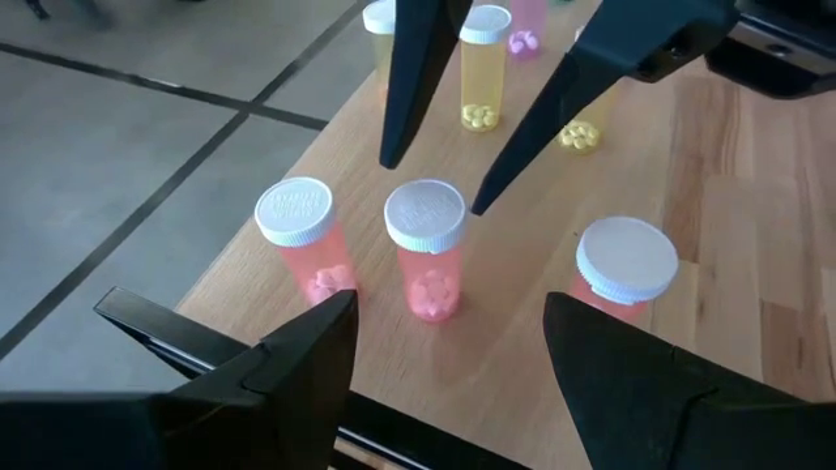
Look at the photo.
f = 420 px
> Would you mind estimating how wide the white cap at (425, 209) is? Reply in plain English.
Around 2.6cm across.
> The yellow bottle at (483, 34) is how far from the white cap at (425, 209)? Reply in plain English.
They're about 11.7cm apart.
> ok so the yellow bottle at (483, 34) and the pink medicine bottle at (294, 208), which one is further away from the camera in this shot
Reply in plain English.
Looks like the yellow bottle.
